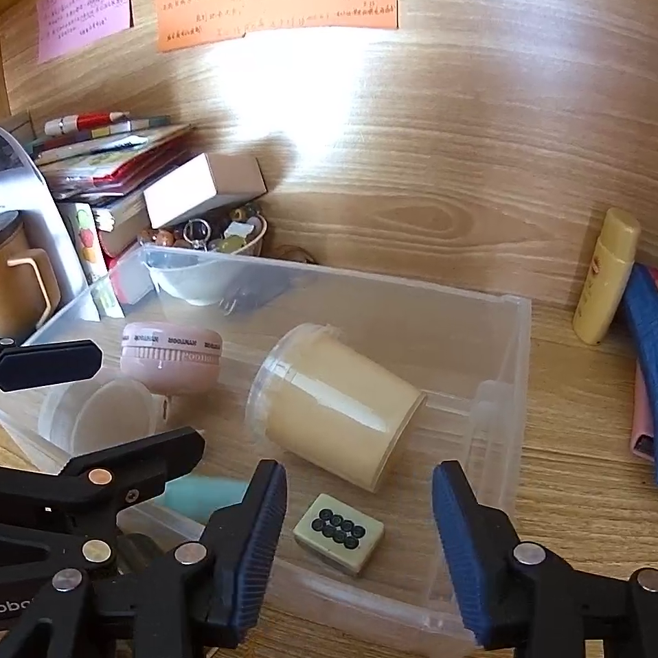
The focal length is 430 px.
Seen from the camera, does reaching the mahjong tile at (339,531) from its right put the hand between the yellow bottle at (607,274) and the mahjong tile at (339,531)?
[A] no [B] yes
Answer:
[B]
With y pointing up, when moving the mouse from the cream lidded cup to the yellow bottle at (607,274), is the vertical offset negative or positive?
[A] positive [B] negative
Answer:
[A]
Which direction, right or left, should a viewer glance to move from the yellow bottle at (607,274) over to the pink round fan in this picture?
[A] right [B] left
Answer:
[B]
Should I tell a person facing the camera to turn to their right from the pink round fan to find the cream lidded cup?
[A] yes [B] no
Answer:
[B]
